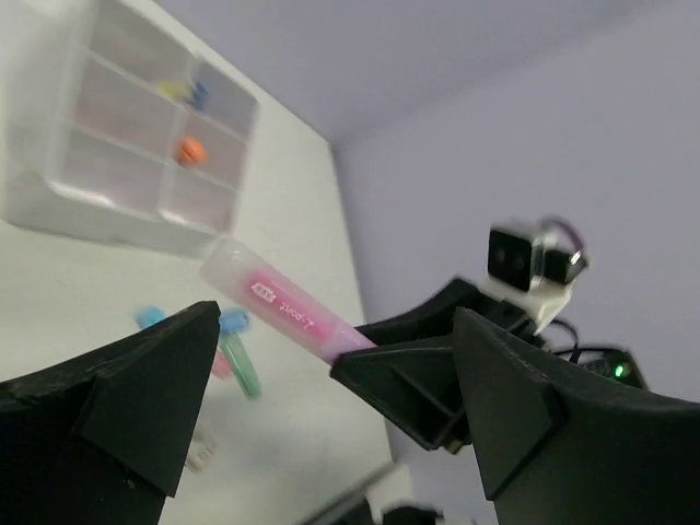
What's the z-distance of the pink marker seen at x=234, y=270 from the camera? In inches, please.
8.1
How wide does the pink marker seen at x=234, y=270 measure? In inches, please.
0.9
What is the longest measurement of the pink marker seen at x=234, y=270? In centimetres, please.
9.0
